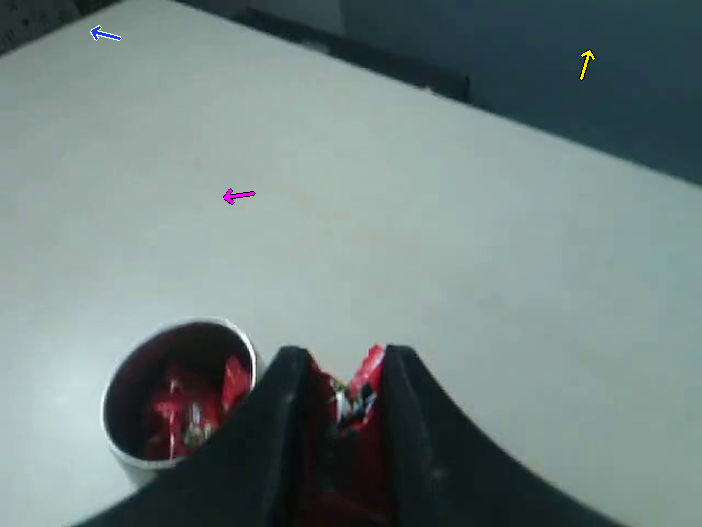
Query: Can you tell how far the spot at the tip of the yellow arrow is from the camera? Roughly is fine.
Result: Approximately 0.67 m.
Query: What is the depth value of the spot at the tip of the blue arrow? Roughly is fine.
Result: Approximately 0.72 m.
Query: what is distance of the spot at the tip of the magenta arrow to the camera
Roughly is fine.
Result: Approximately 0.44 m.
